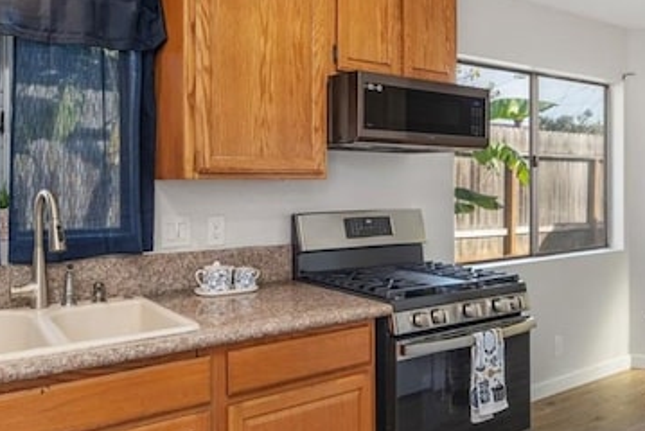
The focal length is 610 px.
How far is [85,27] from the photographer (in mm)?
2041

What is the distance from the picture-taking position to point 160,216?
7.49 feet

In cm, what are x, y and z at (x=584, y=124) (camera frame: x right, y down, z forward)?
(185, -65, 443)

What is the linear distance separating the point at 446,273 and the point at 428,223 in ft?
2.03

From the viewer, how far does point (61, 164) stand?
205 centimetres

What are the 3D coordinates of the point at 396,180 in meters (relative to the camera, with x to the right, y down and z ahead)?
(0.36, -0.18, 3.05)

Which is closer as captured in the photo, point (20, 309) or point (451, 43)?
point (20, 309)

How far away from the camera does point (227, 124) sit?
211 centimetres

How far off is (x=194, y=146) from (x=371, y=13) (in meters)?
0.97

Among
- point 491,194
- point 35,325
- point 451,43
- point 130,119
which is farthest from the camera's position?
point 491,194

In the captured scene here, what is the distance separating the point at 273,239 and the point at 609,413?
238 cm

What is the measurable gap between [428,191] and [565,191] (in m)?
1.55

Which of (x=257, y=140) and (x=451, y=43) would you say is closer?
(x=257, y=140)

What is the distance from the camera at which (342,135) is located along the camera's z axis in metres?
2.35

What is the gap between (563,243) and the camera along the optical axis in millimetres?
4265

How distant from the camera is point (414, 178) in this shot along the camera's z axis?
3131 millimetres

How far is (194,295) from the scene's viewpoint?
224 cm

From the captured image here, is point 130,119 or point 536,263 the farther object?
point 536,263

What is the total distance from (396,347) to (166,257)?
0.90 meters

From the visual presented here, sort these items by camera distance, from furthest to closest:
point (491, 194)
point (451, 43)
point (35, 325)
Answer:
point (491, 194)
point (451, 43)
point (35, 325)

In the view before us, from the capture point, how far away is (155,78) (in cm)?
220

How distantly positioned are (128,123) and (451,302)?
135 centimetres

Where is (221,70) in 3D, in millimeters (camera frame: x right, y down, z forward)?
(-354, -507, 2092)
